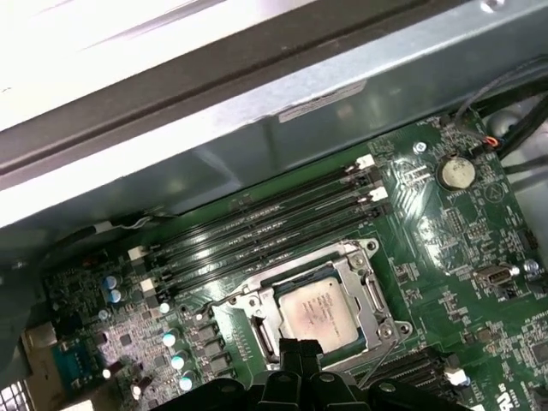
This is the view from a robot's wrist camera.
Width-wise, the cpu comes in at 4.1 centimeters.
The z-distance from the camera to the cpu is 20.6 centimeters.
